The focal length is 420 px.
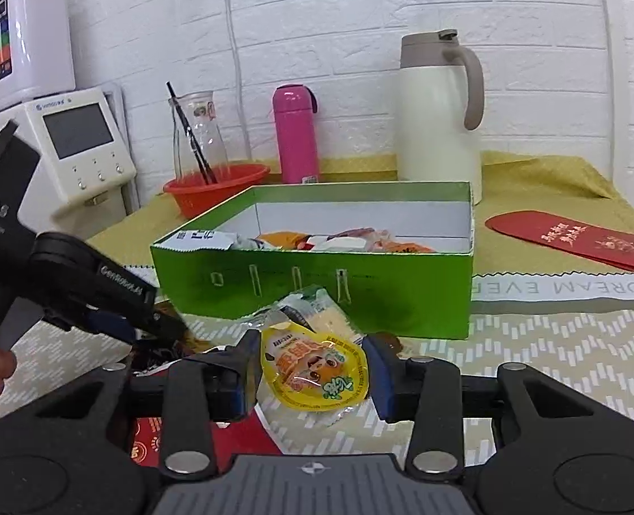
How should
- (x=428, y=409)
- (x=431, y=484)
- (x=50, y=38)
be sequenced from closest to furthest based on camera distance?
(x=431, y=484)
(x=428, y=409)
(x=50, y=38)

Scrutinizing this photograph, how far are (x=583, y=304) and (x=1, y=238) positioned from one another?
0.422 m

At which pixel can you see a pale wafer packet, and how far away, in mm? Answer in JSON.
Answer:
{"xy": [330, 316], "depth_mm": 268}

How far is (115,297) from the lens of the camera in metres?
0.231

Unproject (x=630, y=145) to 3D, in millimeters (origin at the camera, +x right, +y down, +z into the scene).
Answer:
(547, -187, 566)

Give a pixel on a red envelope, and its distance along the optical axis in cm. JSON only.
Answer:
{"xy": [573, 239], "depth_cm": 43.0}

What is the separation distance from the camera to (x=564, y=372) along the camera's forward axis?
24.5cm

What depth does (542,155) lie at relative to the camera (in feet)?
2.074

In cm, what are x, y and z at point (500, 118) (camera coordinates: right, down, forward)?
(30.8, -23.0, 63.3)

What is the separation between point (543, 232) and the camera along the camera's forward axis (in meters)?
0.461

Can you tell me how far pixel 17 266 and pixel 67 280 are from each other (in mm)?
31

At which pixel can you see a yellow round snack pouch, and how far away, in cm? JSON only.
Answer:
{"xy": [313, 367], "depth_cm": 13.0}

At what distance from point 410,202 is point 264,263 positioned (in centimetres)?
22.6

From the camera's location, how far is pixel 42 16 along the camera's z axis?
621 millimetres

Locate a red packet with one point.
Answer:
(149,440)

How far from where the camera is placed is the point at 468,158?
22.48 inches

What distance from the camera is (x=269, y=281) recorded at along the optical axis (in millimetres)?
336

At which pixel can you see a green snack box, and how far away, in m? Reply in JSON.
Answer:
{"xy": [313, 276], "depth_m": 0.320}

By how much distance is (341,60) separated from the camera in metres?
0.671

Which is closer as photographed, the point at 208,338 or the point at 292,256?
the point at 292,256

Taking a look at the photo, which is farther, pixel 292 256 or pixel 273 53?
pixel 273 53

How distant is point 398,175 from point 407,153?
51 mm
